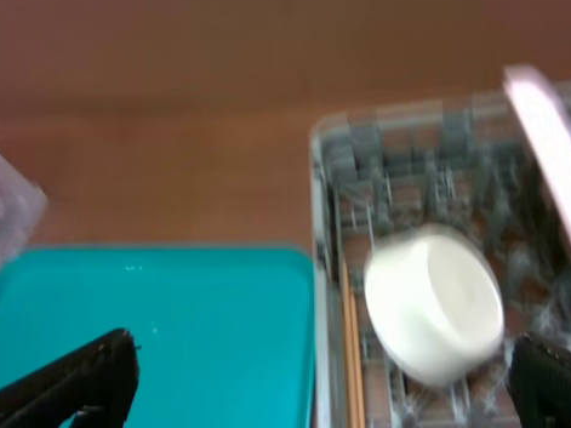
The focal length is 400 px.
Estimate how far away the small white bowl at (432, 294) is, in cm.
28.8
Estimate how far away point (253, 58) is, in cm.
54.5
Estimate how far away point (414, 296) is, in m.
0.276
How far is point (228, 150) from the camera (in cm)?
57.0
